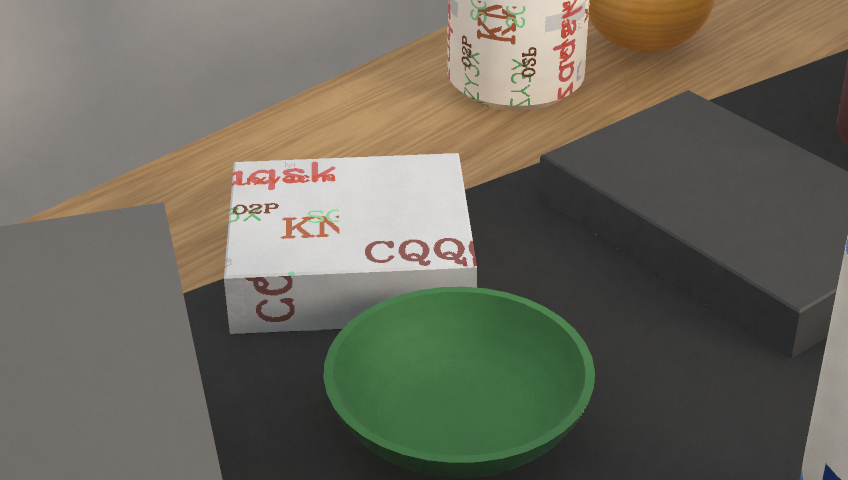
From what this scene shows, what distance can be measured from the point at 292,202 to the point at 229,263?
0.04 meters

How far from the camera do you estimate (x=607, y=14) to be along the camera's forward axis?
661 millimetres

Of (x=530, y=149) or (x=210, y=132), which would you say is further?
(x=210, y=132)

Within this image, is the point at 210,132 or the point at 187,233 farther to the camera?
the point at 210,132

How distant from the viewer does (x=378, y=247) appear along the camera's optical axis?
1.661 feet

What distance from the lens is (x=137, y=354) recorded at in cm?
35.8

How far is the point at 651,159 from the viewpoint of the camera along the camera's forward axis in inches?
22.14

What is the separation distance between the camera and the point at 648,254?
1.755 feet

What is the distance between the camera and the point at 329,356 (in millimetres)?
460

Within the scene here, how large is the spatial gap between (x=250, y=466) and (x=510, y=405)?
0.287ft

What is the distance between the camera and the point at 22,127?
78.3 cm

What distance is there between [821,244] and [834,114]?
0.454 ft

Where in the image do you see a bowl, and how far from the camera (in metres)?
(459,380), 0.480 metres

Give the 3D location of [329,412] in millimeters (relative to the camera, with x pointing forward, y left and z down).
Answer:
(474, 32, 58)

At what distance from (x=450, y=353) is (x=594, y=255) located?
0.288 feet

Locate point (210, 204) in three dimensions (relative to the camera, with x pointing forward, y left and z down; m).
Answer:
(0.580, 0.087, -0.014)

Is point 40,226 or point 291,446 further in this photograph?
point 291,446

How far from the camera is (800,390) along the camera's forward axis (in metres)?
0.48
